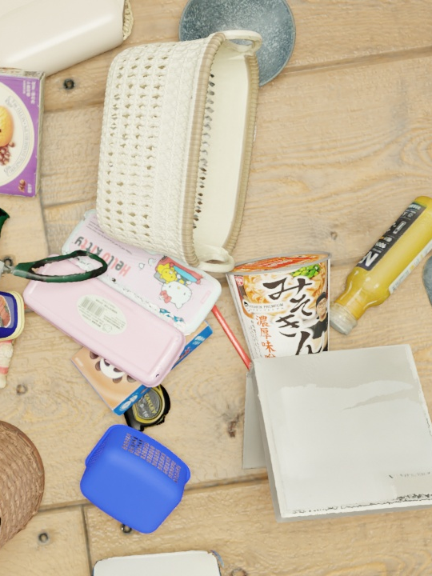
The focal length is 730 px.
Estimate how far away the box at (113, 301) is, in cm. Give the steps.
Edges: (43, 266), (180, 355)
Real size ~ 19.1 cm
Size in the image = sqrt((180 - 43)**2 + (355 - 266)**2) = 163 px
Distance = focal length * real size / size in the image = 730 * 19.1 / 163 = 85.5 cm
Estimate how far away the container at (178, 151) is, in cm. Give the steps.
Edges: (229, 30), (206, 271)
Real size ~ 26.2 cm
Size in the image = sqrt((229 - 206)**2 + (271 - 30)**2) = 242 px
Distance = focal length * real size / size in the image = 730 * 26.2 / 242 = 79.0 cm
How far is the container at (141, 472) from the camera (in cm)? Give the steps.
Edges: (91, 450), (176, 507)
Real size ~ 11.9 cm
Size in the image = sqrt((176 - 91)**2 + (507 - 450)**2) = 102 px
Distance = focal length * real size / size in the image = 730 * 11.9 / 102 = 85.2 cm
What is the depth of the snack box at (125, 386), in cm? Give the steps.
Edges: (109, 409), (207, 322)
Real size ~ 15.5 cm
Size in the image = sqrt((207 - 109)**2 + (409 - 322)**2) = 131 px
Distance = focal length * real size / size in the image = 730 * 15.5 / 131 = 86.4 cm
